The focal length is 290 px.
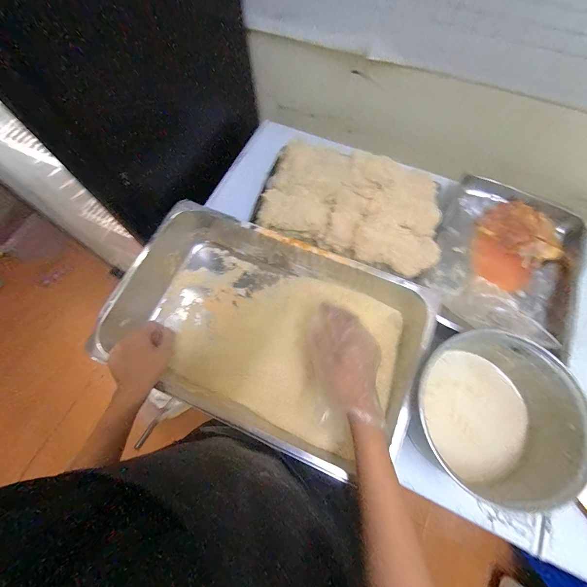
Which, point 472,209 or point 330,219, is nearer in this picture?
point 330,219

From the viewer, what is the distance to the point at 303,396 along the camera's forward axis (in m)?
0.507

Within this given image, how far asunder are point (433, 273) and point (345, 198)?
0.235 m

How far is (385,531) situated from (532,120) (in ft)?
2.691

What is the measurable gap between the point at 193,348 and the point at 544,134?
0.884m

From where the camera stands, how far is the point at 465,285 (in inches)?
23.27

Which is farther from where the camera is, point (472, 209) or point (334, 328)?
point (472, 209)

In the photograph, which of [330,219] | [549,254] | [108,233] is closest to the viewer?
[330,219]

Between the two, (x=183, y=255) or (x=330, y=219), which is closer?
(x=330, y=219)

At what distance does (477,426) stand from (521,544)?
6.94 inches

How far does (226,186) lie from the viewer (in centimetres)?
72.9

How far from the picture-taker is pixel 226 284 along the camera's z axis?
0.622m

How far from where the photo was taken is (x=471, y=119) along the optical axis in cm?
63.4

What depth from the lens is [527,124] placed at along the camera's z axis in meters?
0.636

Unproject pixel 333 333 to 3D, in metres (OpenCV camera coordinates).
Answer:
(0.059, 0.059, 0.427)

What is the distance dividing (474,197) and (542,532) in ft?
2.099

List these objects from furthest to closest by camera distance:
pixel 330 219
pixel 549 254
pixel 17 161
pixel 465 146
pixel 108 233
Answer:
pixel 108 233, pixel 17 161, pixel 465 146, pixel 549 254, pixel 330 219

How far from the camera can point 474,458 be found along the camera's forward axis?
476 mm

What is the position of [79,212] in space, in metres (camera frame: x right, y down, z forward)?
(-0.705, -0.267, 0.964)

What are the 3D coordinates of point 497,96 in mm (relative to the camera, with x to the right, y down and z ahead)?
(415, -400, 594)

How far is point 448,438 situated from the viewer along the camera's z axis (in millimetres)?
491

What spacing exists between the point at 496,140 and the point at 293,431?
2.520 feet

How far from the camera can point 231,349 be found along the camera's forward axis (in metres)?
0.572
